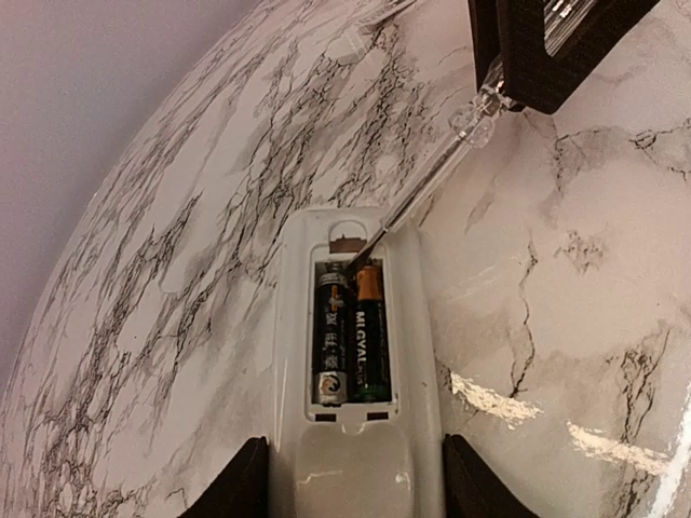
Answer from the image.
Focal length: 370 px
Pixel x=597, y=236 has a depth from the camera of 4.1 inches.
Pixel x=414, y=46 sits 8.2 inches from the camera.
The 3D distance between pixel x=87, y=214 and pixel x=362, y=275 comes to 18.7 inches.
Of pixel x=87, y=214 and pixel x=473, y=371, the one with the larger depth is pixel x=87, y=214.
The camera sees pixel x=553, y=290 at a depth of 4.1 inches.
